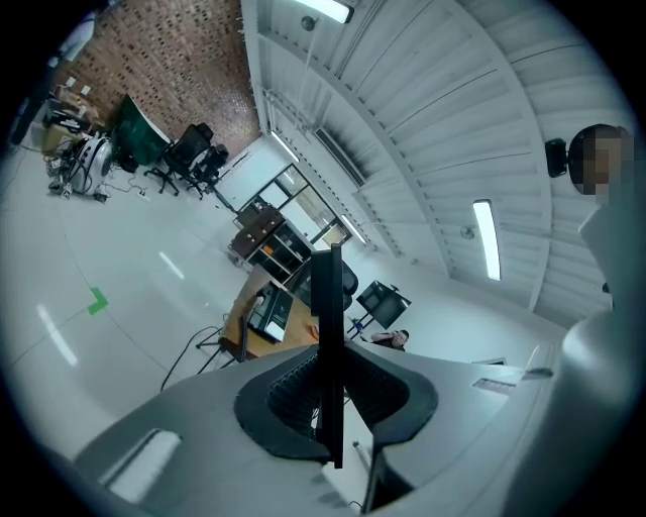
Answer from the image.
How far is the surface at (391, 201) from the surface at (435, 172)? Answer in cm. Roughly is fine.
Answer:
114cm
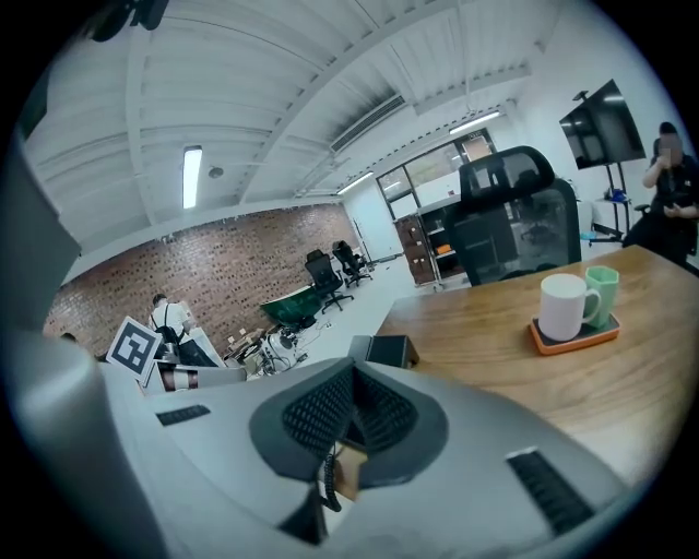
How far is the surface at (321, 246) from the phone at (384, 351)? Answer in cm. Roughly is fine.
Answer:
404cm
